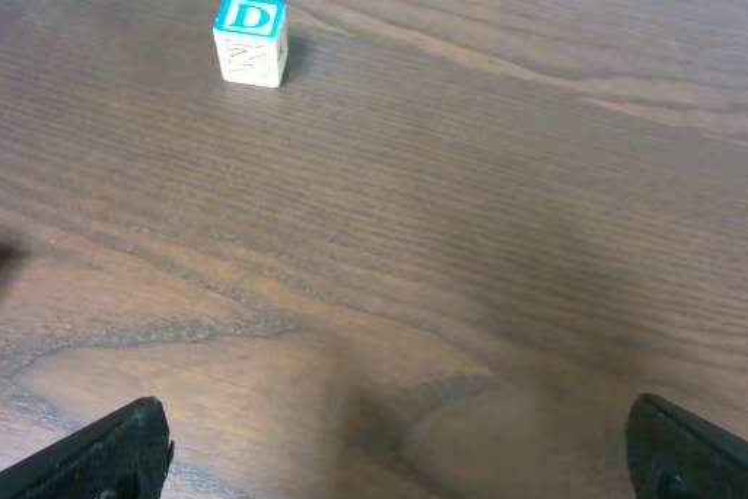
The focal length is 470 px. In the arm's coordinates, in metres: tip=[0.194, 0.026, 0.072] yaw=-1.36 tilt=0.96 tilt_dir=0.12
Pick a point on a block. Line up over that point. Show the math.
Block: at (251, 26)
Where the gripper would land: (360, 478)
Offset right in the picture ≈ -0.063 m
Offset up in the picture ≈ 0.190 m
Picture right, in the arm's axes = (cos(yaw), sin(yaw)) = (cos(-1.36), sin(-1.36)) = (0.209, -0.978)
Picture up, in the arm's axes = (-sin(yaw), cos(yaw)) = (0.978, 0.209)
Move = offset right × picture right + offset up × picture up = -0.063 × (0.209, -0.978) + 0.190 × (0.978, 0.209) = (0.173, 0.101) m
Target = tip + move = (0.194, 0.026) + (0.173, 0.101) = (0.367, 0.127) m
Distance to move = √(0.173² + 0.101²) = 0.200 m
Lined up already (within 0.02 m)? 0.200 ≥ 0.02, so no
